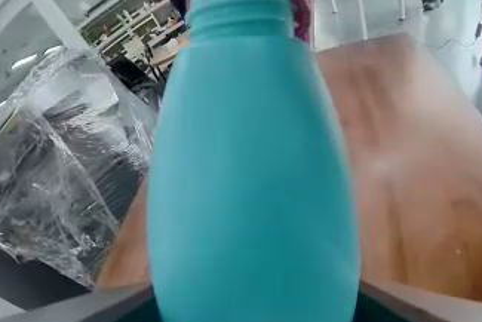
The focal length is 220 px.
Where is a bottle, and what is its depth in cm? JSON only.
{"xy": [252, 208], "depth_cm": 4.9}
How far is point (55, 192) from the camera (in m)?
0.369
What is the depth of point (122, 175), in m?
0.535
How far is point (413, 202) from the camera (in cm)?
20.8
